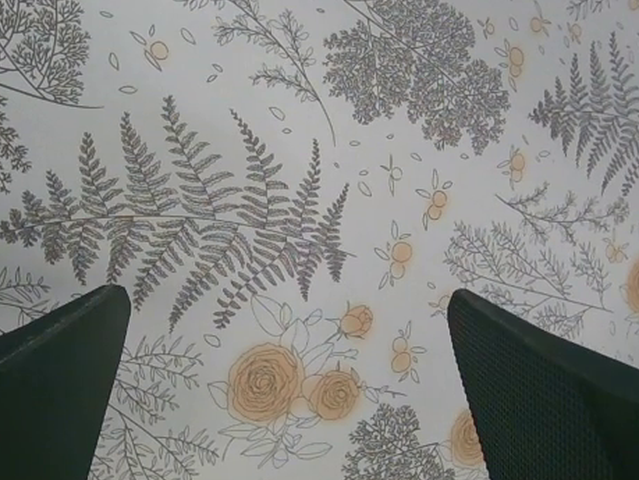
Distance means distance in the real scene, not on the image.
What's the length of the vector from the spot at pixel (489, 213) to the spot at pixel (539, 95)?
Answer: 3.1 inches
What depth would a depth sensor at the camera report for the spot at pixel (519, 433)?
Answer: 4.1 inches
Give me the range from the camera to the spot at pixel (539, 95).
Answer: 12.9 inches
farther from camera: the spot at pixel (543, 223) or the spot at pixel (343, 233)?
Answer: the spot at pixel (543, 223)
